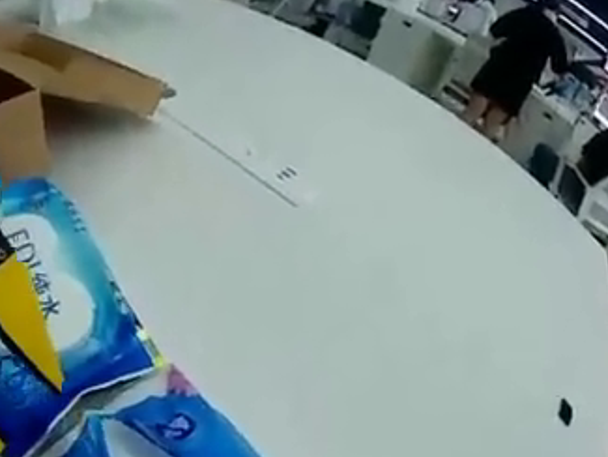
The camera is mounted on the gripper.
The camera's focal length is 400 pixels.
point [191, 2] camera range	942 mm
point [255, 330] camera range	260 mm
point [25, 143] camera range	260 mm
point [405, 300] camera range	332 mm
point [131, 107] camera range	360 mm
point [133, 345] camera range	188 mm
